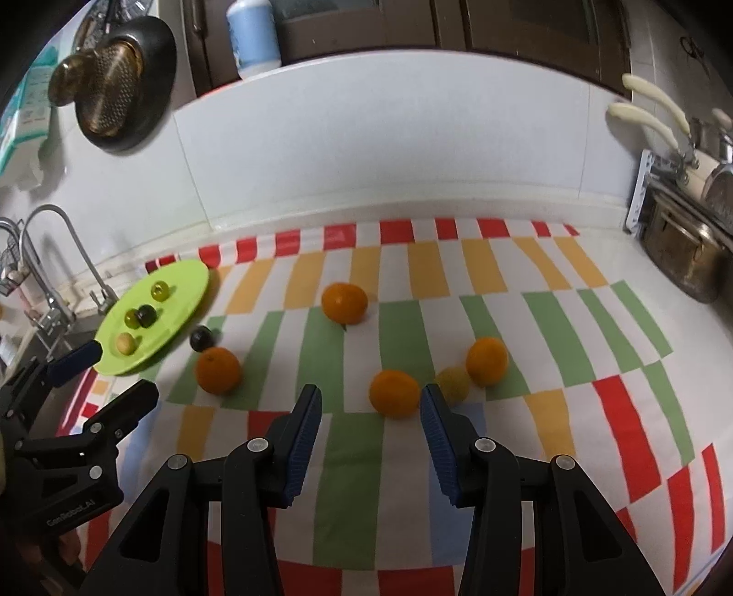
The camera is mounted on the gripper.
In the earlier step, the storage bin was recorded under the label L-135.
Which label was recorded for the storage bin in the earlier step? L-135
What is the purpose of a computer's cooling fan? A cooling fan moves air through the computer to carry heat away from its components.
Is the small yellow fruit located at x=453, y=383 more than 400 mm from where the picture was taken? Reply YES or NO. NO
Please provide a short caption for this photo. Robot grippers above a colourful kitchen tablecloth
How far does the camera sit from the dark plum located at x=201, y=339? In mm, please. It's 241 mm away.
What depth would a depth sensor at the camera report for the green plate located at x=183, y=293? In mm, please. It's roughly 327 mm from the lens.
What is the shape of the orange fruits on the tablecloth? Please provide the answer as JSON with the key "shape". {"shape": "round"}
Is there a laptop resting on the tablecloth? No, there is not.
